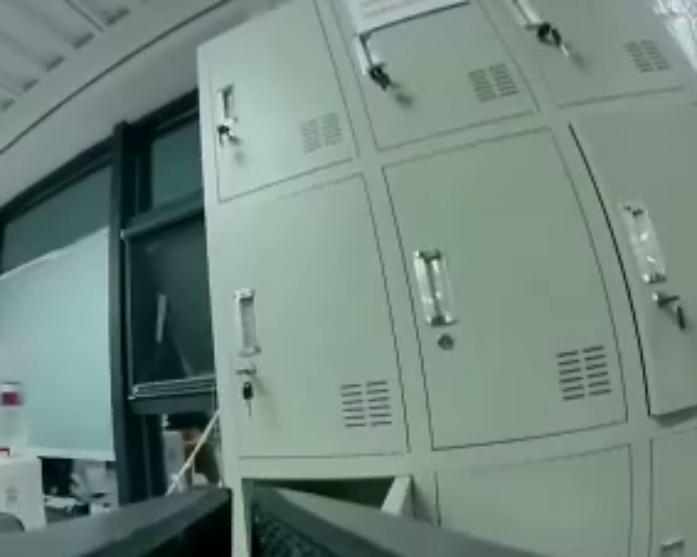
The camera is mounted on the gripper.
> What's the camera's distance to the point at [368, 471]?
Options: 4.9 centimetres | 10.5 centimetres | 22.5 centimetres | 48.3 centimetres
48.3 centimetres
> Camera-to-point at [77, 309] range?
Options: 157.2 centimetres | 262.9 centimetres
157.2 centimetres
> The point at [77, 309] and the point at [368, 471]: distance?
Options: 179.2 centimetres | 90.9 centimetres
179.2 centimetres
